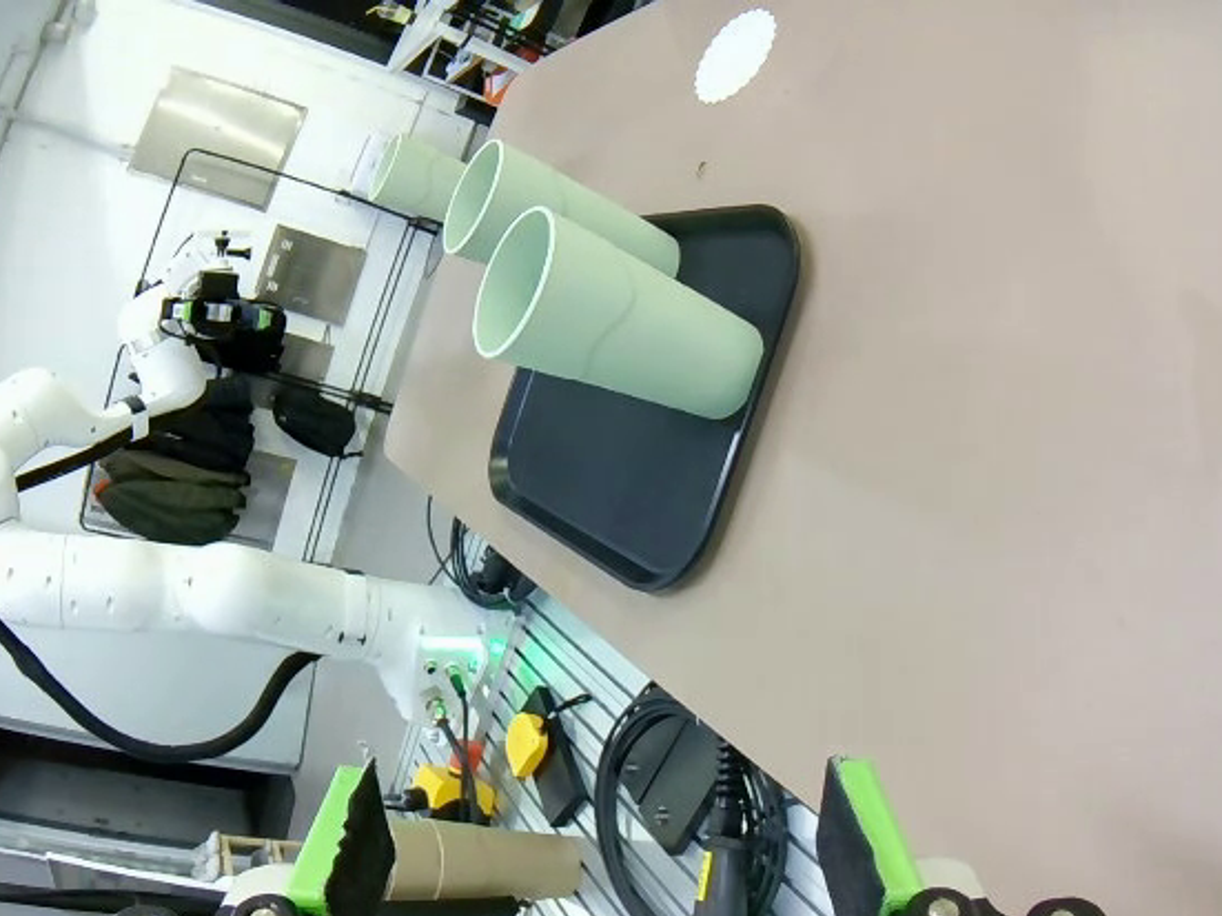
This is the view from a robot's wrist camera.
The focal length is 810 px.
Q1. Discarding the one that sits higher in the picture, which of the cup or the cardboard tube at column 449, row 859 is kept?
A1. the cardboard tube

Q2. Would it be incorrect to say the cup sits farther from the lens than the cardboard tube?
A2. yes

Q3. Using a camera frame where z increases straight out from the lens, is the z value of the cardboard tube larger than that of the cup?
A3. yes

